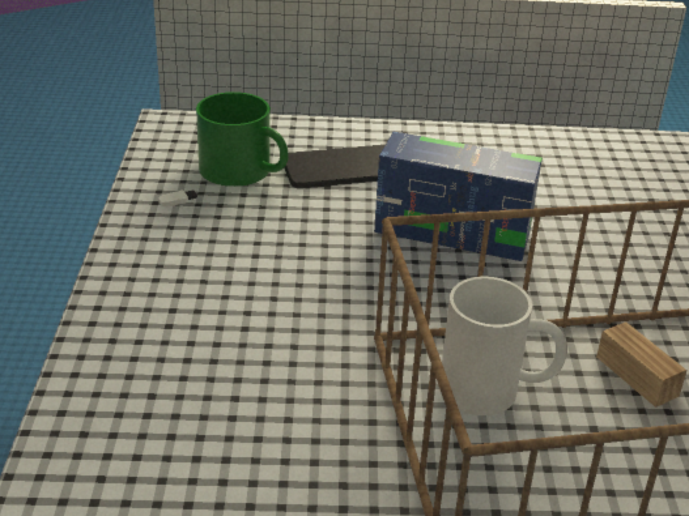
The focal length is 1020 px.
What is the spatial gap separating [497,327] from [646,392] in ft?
0.589

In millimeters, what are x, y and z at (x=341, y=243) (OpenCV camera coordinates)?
(-3, -16, 1118)

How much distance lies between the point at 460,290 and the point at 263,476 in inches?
9.13

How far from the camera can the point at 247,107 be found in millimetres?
1235

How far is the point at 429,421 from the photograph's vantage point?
78.9 centimetres

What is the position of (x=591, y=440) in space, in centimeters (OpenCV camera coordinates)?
(16.7, 12.4, 69.1)

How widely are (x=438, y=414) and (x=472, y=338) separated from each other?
0.087 meters

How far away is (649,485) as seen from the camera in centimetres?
73.2

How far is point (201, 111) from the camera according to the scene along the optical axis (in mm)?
1209

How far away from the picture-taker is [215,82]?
153.9cm

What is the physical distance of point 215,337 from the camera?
38.63 inches

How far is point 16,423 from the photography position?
175.7 centimetres

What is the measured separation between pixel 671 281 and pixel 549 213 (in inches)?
9.26

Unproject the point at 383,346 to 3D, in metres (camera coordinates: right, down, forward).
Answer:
(0.037, 0.084, 0.966)

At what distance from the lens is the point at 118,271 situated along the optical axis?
1062 millimetres

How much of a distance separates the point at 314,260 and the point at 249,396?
21.7 centimetres

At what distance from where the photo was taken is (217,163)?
119.2cm

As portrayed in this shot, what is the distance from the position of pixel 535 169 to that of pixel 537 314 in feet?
0.512
